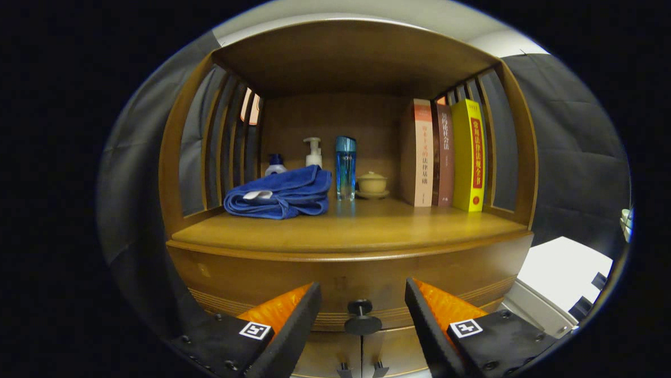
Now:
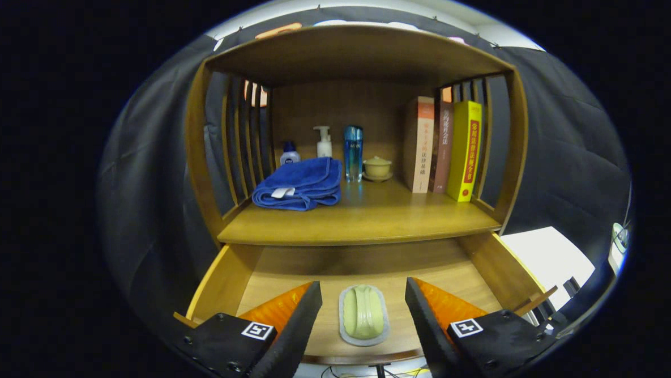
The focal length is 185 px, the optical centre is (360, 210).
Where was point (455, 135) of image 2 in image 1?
[456, 137]
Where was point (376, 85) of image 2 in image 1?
[369, 99]
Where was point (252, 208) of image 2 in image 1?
[223, 215]
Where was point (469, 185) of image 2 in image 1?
[479, 191]
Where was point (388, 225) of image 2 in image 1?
[389, 232]
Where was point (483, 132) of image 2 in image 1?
[486, 132]
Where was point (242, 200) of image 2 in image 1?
[213, 206]
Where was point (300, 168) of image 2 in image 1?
[283, 174]
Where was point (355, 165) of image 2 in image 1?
[347, 180]
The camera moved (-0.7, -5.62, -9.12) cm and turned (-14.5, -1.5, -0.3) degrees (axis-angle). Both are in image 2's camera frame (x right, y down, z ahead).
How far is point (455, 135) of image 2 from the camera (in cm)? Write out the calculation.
In image 1: (456, 137)
Lens distortion: too large to triangulate
Depth by eye ≈ 38.7 cm
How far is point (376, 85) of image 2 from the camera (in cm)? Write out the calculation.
In image 1: (369, 99)
Lens distortion: too large to triangulate
Depth by eye ≈ 46.4 cm
